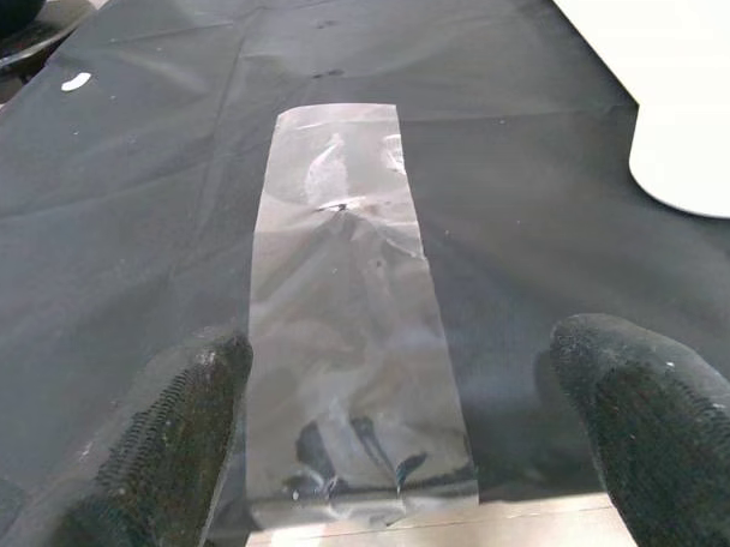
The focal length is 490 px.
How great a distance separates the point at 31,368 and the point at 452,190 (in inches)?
6.44

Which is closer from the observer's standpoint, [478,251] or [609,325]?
[609,325]

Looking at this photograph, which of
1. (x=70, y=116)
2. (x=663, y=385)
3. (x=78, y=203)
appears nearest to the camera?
(x=663, y=385)

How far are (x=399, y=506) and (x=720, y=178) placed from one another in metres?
0.15

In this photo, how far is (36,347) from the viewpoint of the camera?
170 mm

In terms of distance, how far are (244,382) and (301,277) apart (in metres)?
0.07

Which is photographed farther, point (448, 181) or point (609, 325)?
point (448, 181)

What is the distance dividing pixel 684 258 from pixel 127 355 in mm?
184

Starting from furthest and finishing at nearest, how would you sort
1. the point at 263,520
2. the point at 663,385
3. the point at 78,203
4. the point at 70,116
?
the point at 70,116 → the point at 78,203 → the point at 263,520 → the point at 663,385

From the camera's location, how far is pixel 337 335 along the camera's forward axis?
0.15 metres

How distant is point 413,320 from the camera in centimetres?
14.8

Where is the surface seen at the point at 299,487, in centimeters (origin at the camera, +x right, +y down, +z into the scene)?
(-1.7, 5.4, 12.0)

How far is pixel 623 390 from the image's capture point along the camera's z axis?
0.08 m

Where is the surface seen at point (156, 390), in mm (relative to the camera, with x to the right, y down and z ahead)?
(-31, 18, 73)

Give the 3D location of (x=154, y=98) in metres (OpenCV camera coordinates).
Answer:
(-0.129, -0.107, 0.296)

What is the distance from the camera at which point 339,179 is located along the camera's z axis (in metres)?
0.20

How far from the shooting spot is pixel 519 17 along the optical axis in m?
0.29

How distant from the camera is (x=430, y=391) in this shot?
0.435 ft

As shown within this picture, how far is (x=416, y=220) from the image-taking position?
0.592 ft

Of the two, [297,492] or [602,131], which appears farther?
[602,131]

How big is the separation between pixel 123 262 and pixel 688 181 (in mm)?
211

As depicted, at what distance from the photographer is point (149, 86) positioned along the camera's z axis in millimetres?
308

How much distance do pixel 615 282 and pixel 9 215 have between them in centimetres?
26.4
